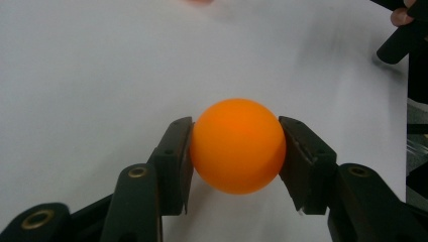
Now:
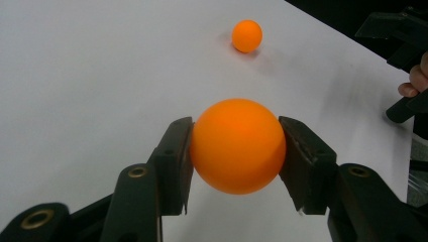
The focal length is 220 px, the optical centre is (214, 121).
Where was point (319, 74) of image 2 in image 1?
[293, 19]
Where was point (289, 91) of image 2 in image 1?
[255, 39]
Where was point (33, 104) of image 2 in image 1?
out of view
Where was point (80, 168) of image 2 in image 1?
out of view
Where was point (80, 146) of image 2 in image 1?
out of view
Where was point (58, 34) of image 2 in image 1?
out of view
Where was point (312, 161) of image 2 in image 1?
on the gripper
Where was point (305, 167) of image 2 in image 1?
on the gripper
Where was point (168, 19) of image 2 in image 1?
out of view
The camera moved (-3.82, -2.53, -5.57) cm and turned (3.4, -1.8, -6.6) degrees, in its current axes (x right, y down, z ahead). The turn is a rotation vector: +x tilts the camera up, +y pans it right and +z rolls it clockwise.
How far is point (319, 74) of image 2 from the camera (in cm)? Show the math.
In image 1: (293, 19)
Lens distortion: small
Without the rotation = (293, 19) rotated by (-3.4, 1.8, 6.6) degrees = (309, 43)
Parallax in y = 43 - 74 = -31 px
Pixels from centre = 43 - 121 = -78 px
Depth = (focal length * move down - pixels from centre * move ahead) / parallax = (220 * (-2.53) - (-78) * (-5.57)) / (-31) = (-556.6 - 434.46) / (-31) = -991.06 / (-31) = 32.0 cm
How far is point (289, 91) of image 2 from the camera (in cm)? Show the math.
In image 1: (255, 39)
Lens distortion: small
Without the rotation = (255, 39) rotated by (-3.4, 1.8, 6.6) degrees = (270, 59)
Parallax in y = 59 - 91 = -32 px
Pixels from centre = 59 - 121 = -62 px
Depth = (focal length * move down - pixels from centre * move ahead) / parallax = (220 * (-2.53) - (-62) * (-5.57)) / (-32) = (-556.6 - 345.34) / (-32) = -901.94 / (-32) = 28.2 cm
